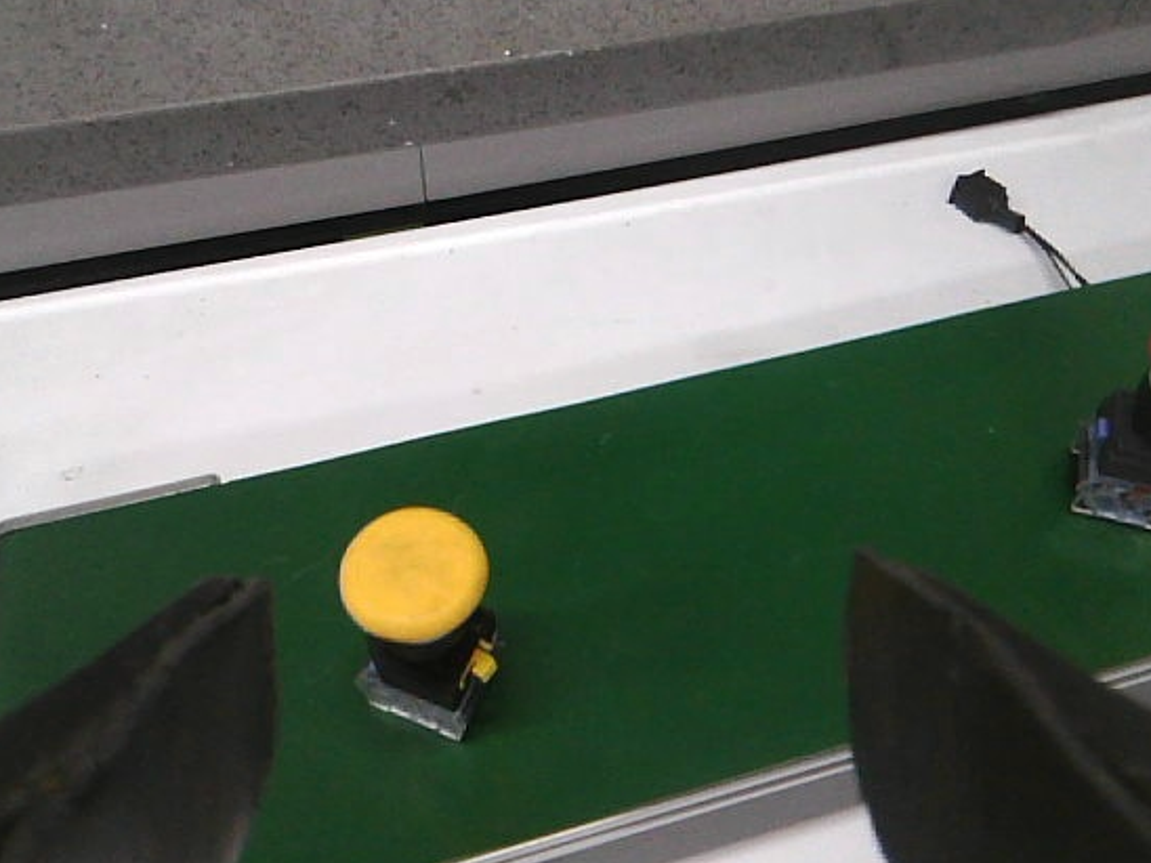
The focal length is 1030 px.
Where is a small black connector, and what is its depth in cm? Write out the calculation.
Position in the image: (984, 200)
Edges: (957, 179), (1023, 230)
Size in pixels = √((1023 − 957)² + (230 − 179)²) = 83 px
Physical size ≈ 4.3 cm
Distance = focal length × physical size ÷ size in pixels = 1030 × 4.3 ÷ 83 = 53.4 cm
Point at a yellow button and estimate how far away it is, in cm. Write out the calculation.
Position in the image: (414, 567)
Edges: (362, 626), (466, 522)
Size in pixels = √((466 − 362)² + (626 − 522)²) = 147 px
Physical size ≈ 3.8 cm
Distance = focal length × physical size ÷ size in pixels = 1030 × 3.8 ÷ 147 = 26.6 cm
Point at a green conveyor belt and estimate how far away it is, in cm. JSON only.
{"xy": [671, 530], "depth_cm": 35.5}
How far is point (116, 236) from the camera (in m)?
0.511
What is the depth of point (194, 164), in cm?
47.9
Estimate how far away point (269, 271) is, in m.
0.524
